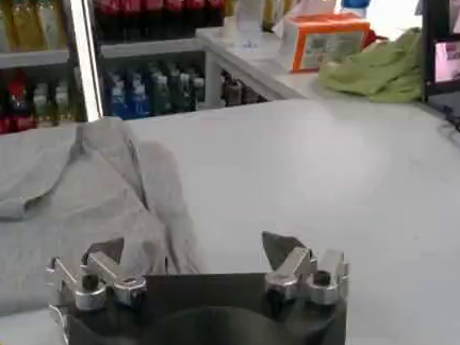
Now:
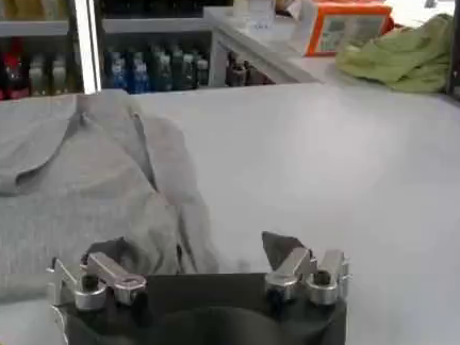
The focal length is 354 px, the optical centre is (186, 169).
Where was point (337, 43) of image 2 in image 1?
[320, 58]
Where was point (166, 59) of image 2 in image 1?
[164, 79]
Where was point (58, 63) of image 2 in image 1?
[60, 89]
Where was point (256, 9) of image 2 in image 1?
[244, 28]
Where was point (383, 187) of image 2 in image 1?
[355, 196]
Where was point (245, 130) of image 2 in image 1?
[230, 149]
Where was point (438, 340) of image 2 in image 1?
[391, 328]
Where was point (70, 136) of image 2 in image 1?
[71, 164]
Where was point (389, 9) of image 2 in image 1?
[366, 24]
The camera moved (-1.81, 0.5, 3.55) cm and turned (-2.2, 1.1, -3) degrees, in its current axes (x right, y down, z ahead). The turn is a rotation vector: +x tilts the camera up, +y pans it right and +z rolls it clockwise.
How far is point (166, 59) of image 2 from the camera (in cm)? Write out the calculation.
Match in image 1: (164, 79)
Lens distortion: small
Corrected for the turn = (164, 79) rotated by (2.2, -1.1, 3) degrees = (162, 63)
Disparity in x = 162 − 166 = -4 px, too small to triangulate
Depth by eye ≈ 117.9 cm
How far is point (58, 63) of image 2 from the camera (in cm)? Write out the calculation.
Match in image 1: (60, 89)
Lens distortion: small
Corrected for the turn = (60, 89) rotated by (2.2, -1.1, 3) degrees = (56, 67)
Disparity in y = 67 − 63 = 4 px, too small to triangulate
Depth by eye ≈ 115.2 cm
